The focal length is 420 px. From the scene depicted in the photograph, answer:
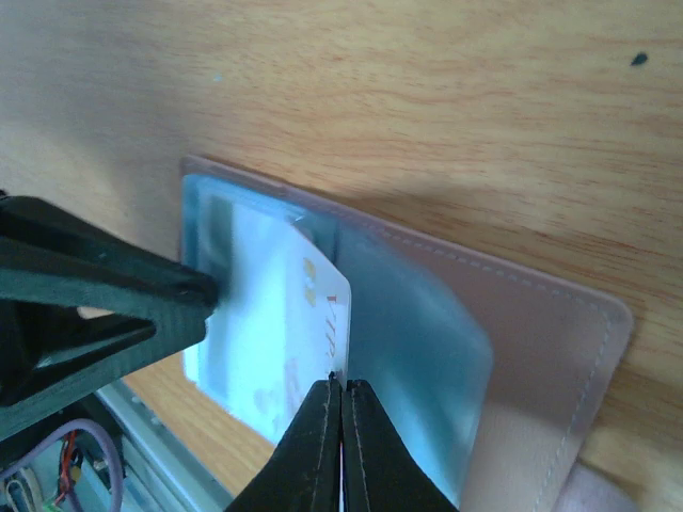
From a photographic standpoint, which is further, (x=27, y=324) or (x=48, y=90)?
(x=48, y=90)

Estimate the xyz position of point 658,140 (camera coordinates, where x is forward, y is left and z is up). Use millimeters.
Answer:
(74, -57, 20)

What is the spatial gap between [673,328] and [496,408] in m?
0.044

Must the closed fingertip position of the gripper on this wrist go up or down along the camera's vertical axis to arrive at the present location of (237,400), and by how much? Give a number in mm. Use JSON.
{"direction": "down", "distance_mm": 26}

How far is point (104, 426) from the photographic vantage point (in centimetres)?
31.3

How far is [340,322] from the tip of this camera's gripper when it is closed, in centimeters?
2.2

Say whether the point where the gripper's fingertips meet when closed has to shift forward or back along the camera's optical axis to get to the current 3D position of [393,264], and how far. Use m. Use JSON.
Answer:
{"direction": "forward", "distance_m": 0.020}

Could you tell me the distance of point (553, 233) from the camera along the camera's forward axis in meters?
0.088

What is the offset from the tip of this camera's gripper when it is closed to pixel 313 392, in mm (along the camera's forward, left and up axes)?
(-11, 6, 6)

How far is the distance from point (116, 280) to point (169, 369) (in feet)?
0.401

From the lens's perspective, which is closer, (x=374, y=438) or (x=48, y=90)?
(x=374, y=438)

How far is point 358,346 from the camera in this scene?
0.128m

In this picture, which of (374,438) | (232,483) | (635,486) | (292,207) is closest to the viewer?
(374,438)

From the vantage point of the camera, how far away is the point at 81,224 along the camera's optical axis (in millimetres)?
153

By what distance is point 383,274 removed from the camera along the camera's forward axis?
0.118 metres

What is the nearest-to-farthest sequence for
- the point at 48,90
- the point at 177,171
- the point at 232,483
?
the point at 177,171, the point at 232,483, the point at 48,90

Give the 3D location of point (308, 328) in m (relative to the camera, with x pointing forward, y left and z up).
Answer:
(0.134, 0.009, -0.024)

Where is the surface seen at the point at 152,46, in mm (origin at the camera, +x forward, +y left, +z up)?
(174, 78, 86)

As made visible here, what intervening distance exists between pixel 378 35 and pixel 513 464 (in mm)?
114

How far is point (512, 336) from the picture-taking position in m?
0.099

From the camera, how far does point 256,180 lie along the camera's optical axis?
0.148 metres

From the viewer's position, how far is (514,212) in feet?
0.304

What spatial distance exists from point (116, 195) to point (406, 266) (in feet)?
0.606

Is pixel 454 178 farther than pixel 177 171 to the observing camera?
No

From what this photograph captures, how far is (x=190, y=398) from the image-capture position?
224mm

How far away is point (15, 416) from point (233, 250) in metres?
0.083
